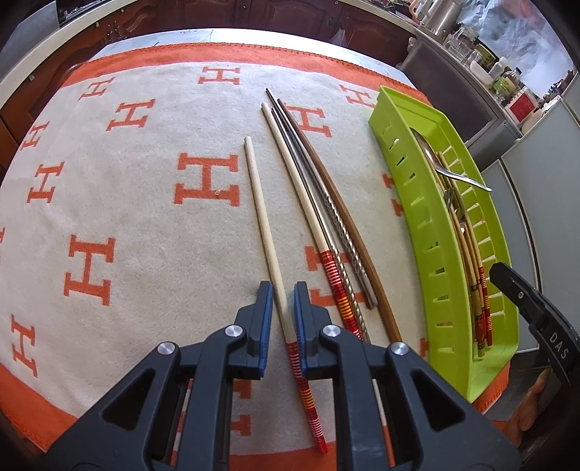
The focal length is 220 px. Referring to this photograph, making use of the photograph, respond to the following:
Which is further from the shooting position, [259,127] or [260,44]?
[260,44]

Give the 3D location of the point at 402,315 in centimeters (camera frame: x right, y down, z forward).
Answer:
(8.9, 6.6, 14.1)

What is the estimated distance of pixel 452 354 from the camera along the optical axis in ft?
0.346

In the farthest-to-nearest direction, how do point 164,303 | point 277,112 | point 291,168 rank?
1. point 277,112
2. point 291,168
3. point 164,303

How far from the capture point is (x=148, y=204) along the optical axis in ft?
0.433

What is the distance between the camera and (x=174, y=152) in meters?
0.152

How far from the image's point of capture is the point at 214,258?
5.10 inches

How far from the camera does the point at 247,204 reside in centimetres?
14.8

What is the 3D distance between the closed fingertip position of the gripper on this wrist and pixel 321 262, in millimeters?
30

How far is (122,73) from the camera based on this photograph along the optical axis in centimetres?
18.3

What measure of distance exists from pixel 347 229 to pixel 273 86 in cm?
17.6

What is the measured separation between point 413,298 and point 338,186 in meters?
0.109

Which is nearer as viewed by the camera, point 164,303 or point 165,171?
point 164,303

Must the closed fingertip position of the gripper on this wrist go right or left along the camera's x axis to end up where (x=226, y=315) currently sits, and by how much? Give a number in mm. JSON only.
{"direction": "left", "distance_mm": 33}

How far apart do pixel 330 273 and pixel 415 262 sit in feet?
0.276

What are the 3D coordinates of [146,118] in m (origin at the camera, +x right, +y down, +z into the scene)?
(-0.128, -0.102, 0.160)

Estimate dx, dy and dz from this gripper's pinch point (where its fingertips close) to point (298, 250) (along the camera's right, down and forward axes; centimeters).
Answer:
(1.0, -2.0, 1.3)

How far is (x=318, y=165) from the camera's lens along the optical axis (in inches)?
6.66

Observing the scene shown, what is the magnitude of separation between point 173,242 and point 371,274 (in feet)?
0.432

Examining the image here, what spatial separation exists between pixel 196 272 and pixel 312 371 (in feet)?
0.289

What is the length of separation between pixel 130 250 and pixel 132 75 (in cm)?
23.6

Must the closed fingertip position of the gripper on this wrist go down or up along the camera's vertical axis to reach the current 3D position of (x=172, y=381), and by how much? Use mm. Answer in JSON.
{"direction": "down", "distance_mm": 16}

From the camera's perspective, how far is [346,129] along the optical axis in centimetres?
20.5

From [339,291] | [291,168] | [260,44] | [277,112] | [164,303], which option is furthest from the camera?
[260,44]

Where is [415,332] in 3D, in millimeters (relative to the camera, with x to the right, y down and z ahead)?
(102, 81, 137)

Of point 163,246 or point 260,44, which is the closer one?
point 163,246

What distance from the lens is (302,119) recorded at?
0.641ft
